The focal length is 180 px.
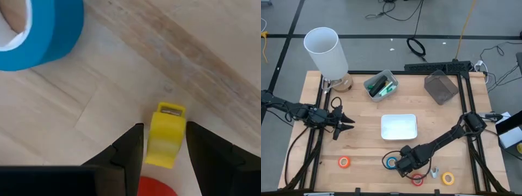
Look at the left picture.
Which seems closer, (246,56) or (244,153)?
(244,153)

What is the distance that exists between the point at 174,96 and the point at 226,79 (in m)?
0.029

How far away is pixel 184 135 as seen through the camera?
0.358 feet

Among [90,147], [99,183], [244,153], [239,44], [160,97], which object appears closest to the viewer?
[99,183]

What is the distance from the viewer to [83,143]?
13.3 centimetres

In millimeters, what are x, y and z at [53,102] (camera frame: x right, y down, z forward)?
(-51, 3, 123)

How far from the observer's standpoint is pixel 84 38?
100 millimetres

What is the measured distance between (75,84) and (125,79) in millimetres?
33

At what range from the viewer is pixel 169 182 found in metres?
0.130

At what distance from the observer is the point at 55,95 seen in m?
0.121

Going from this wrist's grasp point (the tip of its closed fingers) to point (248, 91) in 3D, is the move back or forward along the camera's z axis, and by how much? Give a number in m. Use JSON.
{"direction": "back", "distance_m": 0.019}

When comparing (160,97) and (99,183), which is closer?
(99,183)

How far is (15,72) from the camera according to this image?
12.1cm

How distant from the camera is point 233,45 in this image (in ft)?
0.269

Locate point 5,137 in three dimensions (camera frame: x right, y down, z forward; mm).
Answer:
(-100, 32, 150)

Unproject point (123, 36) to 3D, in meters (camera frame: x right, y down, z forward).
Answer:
(-0.003, -0.033, 0.094)

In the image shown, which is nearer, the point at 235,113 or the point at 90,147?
the point at 235,113

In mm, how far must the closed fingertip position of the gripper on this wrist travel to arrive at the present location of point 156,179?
49

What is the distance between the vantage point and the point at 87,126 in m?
0.125

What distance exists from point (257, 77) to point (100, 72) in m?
0.086

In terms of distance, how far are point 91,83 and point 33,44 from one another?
0.038 m

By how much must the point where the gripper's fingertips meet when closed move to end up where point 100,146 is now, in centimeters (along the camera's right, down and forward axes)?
(-4.3, 1.6, 2.3)

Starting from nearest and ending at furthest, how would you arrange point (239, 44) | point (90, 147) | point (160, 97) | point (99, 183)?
point (99, 183) < point (239, 44) < point (160, 97) < point (90, 147)

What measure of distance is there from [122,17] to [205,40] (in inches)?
1.71

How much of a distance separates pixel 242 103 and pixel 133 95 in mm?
62

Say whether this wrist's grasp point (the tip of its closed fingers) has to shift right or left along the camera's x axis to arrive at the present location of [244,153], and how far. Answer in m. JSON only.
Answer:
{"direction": "right", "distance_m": 0.021}

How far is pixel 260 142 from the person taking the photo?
99 mm
